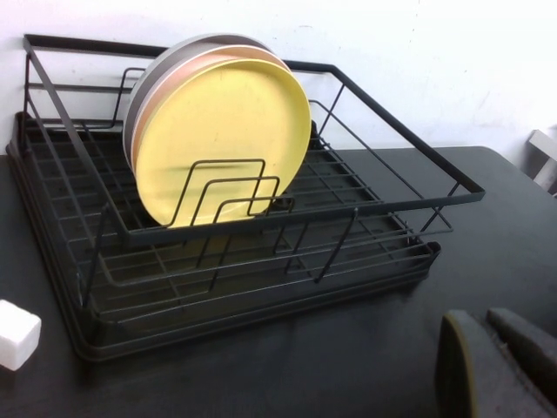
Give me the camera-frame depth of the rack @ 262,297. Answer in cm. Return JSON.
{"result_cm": 51.4}
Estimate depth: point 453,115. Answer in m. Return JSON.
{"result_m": 1.017}
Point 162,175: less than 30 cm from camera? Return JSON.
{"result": false}
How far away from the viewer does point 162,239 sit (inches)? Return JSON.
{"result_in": 13.9}
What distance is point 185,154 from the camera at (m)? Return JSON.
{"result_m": 0.524}
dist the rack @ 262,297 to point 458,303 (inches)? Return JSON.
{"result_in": 10.4}
